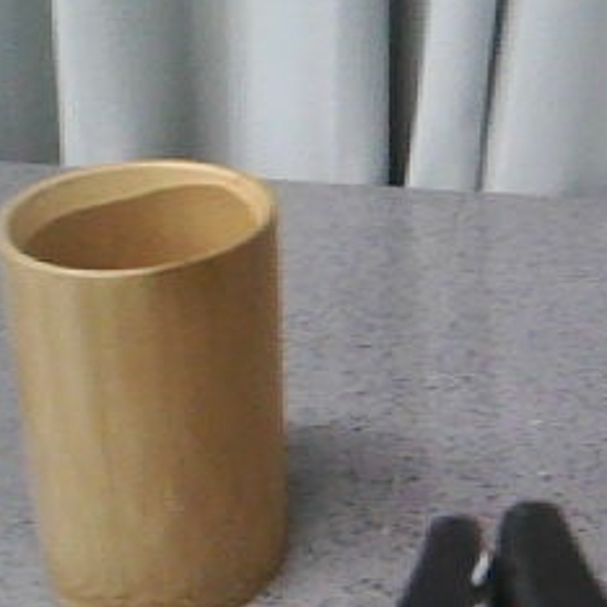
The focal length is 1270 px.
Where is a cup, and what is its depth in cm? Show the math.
Pixel: (136, 273)
Endpoints: (25, 413), (282, 381)
Span in the image = √((282 − 25)² + (413 − 381)²) = 259 px
True span ≈ 7.4 cm
Depth = focal length × true span / span in the image = 1270 × 7.4 / 259 = 36.3 cm
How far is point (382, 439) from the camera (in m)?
0.499
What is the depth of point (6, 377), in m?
0.531
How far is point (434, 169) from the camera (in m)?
0.723
